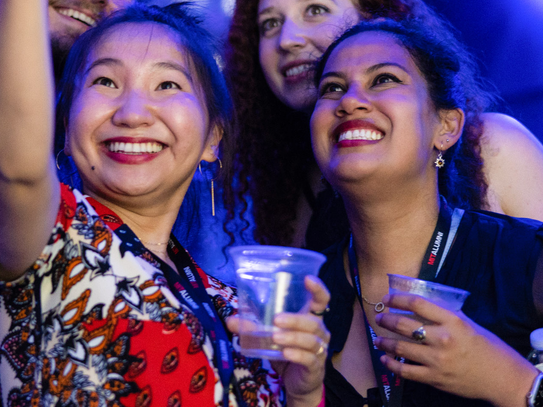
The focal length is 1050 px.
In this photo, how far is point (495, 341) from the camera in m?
1.83

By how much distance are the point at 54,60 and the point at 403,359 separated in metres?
1.08

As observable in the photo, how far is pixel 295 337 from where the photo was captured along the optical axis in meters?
1.59

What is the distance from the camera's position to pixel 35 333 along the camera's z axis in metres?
1.58

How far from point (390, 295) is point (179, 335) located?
1.25ft

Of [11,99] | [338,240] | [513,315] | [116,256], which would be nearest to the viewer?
[11,99]

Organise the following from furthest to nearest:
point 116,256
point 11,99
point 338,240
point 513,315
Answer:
point 338,240 > point 513,315 > point 116,256 > point 11,99

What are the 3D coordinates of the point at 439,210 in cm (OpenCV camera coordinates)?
(35, 1, 221)

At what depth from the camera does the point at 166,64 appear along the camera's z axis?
1824 millimetres

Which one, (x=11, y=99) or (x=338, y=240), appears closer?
(x=11, y=99)

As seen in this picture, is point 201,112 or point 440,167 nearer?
point 201,112

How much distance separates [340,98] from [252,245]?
1.82ft

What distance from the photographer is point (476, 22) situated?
4.01 m

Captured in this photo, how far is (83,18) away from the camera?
2365mm

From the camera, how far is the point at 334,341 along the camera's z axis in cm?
210

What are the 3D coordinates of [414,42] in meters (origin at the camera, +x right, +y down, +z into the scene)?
(0.31, -0.35, 2.29)

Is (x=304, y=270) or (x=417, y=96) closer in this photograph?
(x=304, y=270)

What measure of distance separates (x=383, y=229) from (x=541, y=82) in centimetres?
208

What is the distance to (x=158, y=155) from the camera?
5.81 ft

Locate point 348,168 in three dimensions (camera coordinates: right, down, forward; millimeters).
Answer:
(150, -69, 2053)

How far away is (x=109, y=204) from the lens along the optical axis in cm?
182

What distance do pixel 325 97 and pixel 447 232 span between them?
1.23ft

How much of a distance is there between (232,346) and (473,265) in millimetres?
579
